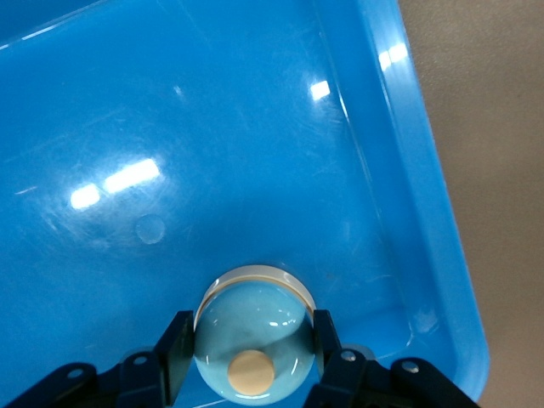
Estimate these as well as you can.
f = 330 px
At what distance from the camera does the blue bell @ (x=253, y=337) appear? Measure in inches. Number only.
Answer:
5.3
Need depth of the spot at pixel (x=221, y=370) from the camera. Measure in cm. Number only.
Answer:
13.6
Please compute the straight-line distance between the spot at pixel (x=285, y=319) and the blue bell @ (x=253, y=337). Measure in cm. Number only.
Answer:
1.5
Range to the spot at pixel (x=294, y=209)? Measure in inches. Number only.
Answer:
6.6
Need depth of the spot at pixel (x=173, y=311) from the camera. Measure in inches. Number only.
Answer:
7.1
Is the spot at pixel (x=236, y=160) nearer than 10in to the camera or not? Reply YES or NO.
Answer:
YES
